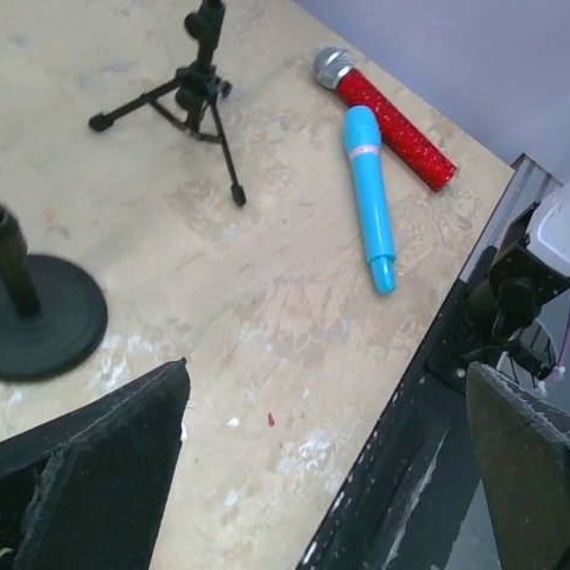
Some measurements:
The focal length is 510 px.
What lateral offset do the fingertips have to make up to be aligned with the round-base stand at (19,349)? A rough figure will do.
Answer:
Probably 25 cm to the left.
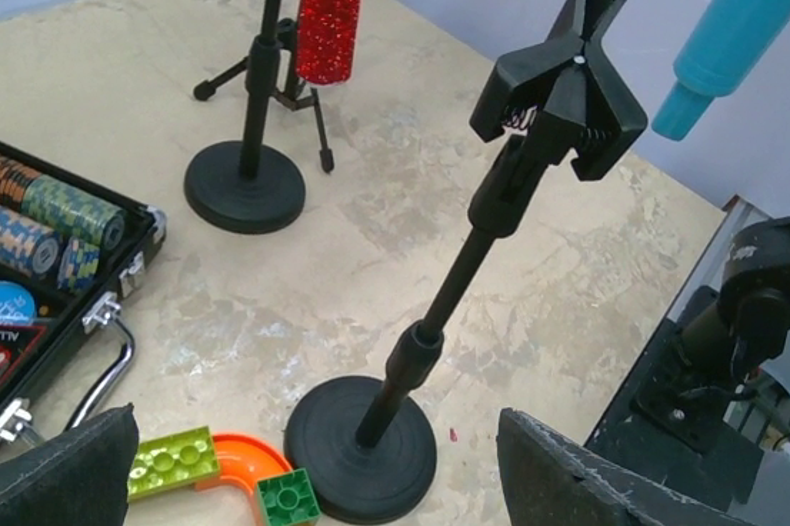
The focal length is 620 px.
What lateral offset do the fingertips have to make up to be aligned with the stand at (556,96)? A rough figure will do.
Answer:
Probably 7 cm to the right.
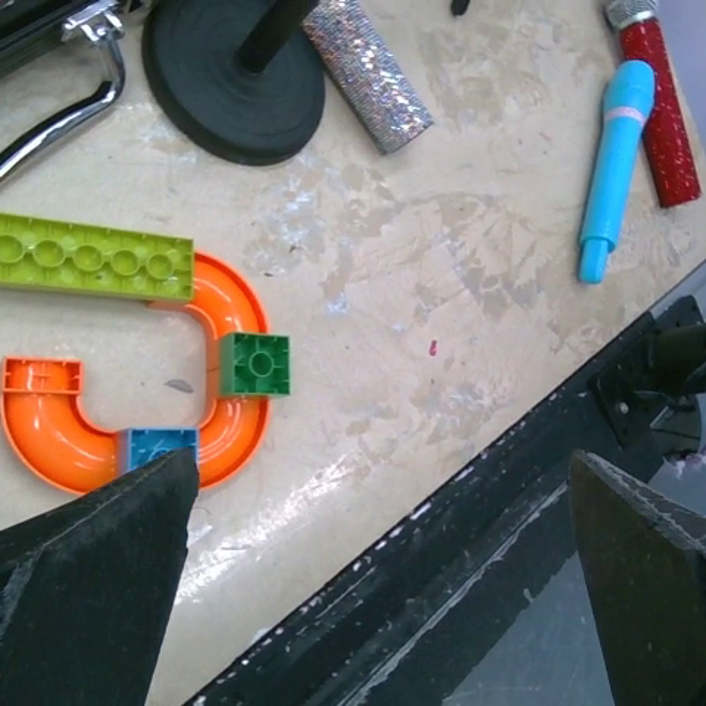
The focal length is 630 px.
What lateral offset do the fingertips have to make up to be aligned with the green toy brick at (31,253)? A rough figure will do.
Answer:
Probably 16 cm to the left.
